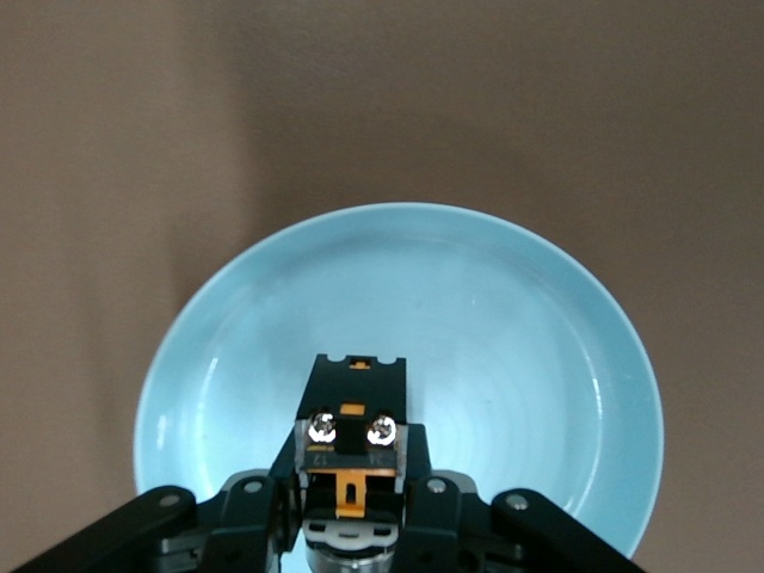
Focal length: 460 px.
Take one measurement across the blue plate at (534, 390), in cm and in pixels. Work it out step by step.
Physical size ≈ 16.7 cm
Opposite edges: (168, 332), (658, 396)
Size in pixels = √((658 − 168)² + (396 − 332)²) = 494 px
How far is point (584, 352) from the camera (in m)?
0.17
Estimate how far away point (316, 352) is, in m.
0.17
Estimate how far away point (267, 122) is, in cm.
16.0
